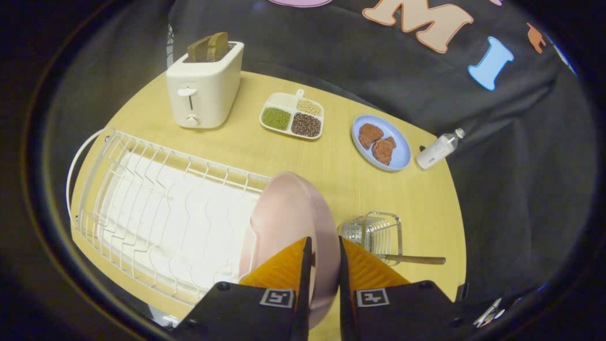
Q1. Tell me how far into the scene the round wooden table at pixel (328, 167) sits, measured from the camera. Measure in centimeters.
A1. 42.1 cm, roughly.

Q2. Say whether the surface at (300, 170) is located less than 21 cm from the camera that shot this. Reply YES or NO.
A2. NO

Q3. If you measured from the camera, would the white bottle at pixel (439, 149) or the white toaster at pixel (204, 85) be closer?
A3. The closer one is the white toaster.

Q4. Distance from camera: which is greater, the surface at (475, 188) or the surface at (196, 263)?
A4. That's the surface at (475, 188).

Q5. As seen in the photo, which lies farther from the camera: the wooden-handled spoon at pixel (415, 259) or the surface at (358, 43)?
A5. That's the surface at (358, 43).

